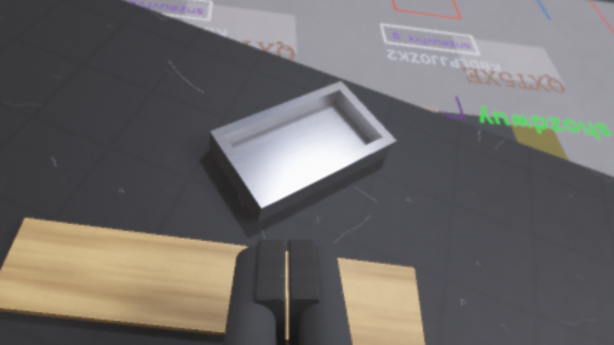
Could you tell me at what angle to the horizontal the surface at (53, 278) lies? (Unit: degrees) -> 0
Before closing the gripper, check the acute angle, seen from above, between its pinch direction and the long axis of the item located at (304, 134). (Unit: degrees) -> 33
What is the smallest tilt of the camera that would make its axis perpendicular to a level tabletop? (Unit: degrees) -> 36
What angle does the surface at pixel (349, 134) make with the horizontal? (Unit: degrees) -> 0
